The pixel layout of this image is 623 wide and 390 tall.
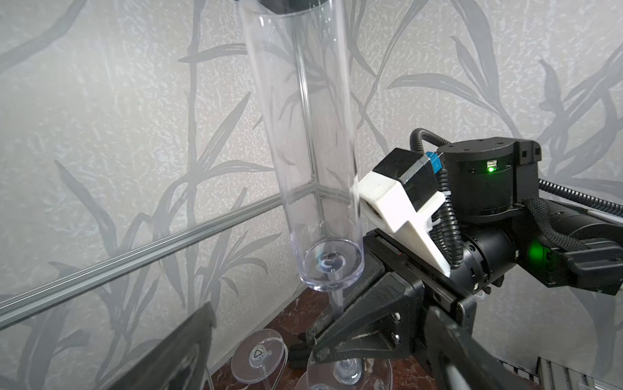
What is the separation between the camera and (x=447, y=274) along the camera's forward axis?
17.3 centimetres

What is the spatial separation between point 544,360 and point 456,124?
0.611 m

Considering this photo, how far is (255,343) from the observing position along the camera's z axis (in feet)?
1.120

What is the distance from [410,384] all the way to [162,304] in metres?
0.644

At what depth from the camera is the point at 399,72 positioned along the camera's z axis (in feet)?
2.085

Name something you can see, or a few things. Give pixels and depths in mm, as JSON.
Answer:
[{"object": "grip", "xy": [333, 324], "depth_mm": 165}, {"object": "bowl", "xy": [310, 145], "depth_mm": 111}]

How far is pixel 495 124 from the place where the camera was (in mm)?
530

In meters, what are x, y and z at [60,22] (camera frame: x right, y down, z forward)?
(-0.438, -0.282, 0.411)

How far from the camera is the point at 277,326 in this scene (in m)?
0.794

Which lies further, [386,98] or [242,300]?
[242,300]

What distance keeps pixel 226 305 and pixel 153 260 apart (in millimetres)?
264

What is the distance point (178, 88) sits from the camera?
0.565 meters

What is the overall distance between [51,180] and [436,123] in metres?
0.838

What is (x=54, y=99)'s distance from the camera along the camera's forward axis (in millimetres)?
418

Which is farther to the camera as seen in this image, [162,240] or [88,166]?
[162,240]

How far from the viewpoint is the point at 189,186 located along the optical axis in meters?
0.612

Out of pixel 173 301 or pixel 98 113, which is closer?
pixel 98 113

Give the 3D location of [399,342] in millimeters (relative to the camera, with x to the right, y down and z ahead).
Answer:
(66, 103, 174)
